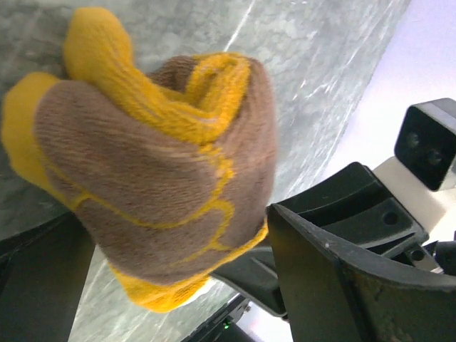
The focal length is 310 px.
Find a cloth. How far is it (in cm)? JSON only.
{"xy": [147, 147], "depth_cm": 8.0}
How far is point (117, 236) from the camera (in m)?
0.096
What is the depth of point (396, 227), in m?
0.163
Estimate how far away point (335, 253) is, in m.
0.087
